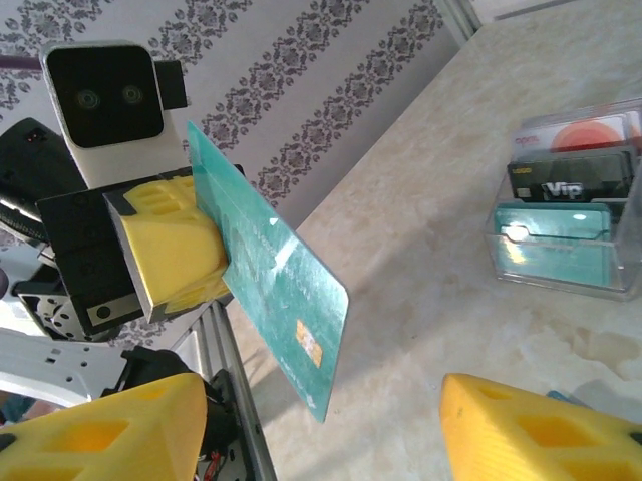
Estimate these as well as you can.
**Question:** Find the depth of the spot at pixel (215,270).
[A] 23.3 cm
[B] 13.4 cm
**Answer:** [B] 13.4 cm

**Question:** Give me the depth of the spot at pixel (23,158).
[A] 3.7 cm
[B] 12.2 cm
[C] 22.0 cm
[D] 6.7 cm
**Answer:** [C] 22.0 cm

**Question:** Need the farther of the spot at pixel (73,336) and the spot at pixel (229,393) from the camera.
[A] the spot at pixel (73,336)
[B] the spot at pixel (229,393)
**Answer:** [B] the spot at pixel (229,393)

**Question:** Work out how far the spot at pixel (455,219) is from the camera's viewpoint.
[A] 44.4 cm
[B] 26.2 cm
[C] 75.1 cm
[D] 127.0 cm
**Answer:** [A] 44.4 cm

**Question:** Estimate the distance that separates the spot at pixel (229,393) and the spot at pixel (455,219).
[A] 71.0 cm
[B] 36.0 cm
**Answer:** [B] 36.0 cm

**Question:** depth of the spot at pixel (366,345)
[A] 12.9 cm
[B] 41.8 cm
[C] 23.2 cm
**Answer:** [B] 41.8 cm

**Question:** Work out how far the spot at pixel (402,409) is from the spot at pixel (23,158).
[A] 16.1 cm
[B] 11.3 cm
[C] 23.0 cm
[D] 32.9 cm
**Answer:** [D] 32.9 cm

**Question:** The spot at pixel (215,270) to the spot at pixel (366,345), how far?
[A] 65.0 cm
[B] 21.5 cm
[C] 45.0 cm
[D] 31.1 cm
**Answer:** [D] 31.1 cm

